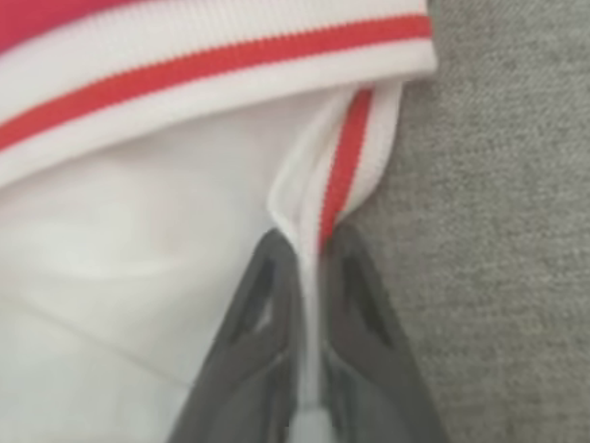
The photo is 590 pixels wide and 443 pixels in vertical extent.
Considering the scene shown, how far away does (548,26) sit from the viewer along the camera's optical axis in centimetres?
10.8

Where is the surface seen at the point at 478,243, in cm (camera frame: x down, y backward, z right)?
(0.3, -9.7, 2.7)

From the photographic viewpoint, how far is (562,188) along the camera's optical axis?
0.097 m

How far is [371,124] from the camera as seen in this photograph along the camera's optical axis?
0.344 feet

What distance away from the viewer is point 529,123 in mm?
102

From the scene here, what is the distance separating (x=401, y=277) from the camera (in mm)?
97

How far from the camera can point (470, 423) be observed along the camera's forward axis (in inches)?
3.48

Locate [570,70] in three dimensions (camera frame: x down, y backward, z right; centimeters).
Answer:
(-2.4, -10.4, 4.4)

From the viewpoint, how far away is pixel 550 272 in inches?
3.68

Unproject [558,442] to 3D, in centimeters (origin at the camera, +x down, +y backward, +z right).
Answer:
(2.9, -8.5, 3.5)

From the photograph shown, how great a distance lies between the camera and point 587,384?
87 mm

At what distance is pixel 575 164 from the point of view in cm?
9.8
